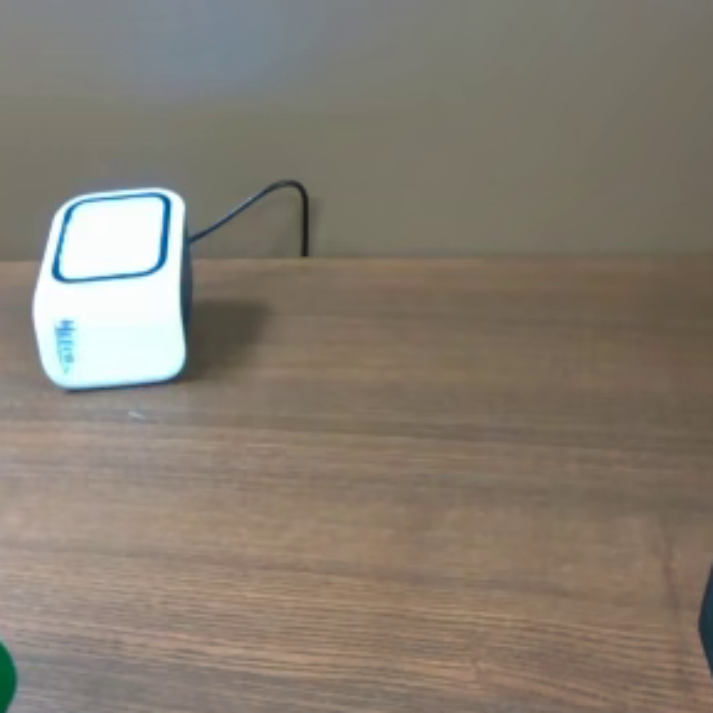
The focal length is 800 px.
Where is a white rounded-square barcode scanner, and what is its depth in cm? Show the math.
Pixel: (114, 287)
Edges: (36, 294), (191, 283)
Size in pixels = √((191 − 36)² + (294 − 283)²) = 155 px
Actual size ≈ 9.3 cm
Depth = focal length × actual size ÷ size in pixels = 800 × 9.3 ÷ 155 = 48.0 cm
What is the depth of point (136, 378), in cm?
49.3
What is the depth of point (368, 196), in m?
0.62
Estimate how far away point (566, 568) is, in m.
0.34
